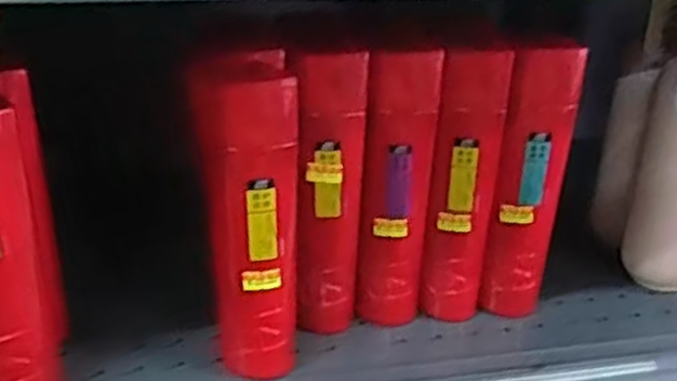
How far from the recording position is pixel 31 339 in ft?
1.576

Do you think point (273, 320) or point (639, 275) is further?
point (639, 275)

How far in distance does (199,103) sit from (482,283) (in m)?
0.240

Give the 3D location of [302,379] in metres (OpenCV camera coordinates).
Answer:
(-0.025, 0.129, 0.560)

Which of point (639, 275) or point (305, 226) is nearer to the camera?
point (305, 226)

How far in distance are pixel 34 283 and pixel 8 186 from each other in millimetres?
61

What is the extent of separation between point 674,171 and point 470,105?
0.539ft

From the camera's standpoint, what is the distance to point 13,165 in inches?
17.35

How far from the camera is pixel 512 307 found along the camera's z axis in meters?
0.586

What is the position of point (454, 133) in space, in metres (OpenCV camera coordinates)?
(0.074, -0.036, 0.526)

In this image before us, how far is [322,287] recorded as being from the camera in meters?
0.555

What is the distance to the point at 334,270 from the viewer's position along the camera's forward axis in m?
0.551

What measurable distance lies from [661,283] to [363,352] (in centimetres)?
23.3

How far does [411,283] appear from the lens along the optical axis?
0.559m

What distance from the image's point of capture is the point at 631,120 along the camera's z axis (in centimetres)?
60.5

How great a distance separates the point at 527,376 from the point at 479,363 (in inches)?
1.39

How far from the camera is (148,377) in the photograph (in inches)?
20.66

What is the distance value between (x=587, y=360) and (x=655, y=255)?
0.097 meters

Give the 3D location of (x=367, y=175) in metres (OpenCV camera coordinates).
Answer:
(0.018, -0.009, 0.522)

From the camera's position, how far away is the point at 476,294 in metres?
0.574

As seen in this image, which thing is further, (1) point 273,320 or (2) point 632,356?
(2) point 632,356
